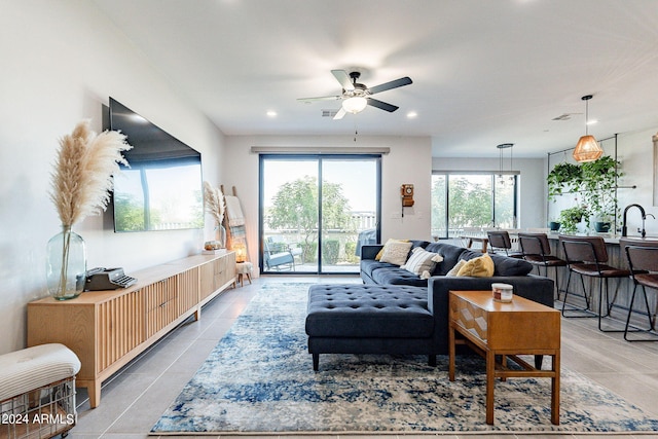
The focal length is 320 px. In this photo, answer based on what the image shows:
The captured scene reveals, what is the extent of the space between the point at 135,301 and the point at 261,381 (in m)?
1.05

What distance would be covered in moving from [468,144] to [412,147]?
147 centimetres

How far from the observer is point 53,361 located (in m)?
1.57

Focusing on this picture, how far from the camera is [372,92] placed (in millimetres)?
3291

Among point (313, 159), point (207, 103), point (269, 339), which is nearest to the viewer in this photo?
point (269, 339)

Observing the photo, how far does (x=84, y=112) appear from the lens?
2354 millimetres

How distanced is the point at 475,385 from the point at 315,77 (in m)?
3.26

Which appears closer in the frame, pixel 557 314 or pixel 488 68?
pixel 557 314

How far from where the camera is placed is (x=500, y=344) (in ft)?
5.67

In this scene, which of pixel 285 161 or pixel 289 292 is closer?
pixel 289 292

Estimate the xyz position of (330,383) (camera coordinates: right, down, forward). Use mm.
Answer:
(10, 1108, 2168)

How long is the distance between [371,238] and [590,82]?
3.95m

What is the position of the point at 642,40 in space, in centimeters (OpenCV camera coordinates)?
(270, -154, 278)

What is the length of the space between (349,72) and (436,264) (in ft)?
7.91

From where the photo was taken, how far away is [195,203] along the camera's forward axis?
167 inches

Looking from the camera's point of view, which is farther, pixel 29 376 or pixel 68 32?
pixel 68 32

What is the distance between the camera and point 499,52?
3051 millimetres

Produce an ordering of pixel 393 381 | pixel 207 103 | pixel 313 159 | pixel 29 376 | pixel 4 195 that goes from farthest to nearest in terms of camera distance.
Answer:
pixel 313 159
pixel 207 103
pixel 393 381
pixel 4 195
pixel 29 376

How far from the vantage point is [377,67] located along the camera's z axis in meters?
3.35

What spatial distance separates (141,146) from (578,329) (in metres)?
4.62

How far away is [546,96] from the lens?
4109mm

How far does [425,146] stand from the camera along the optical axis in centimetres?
621

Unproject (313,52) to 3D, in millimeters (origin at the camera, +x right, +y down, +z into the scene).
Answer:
(-152, -1585, 3062)
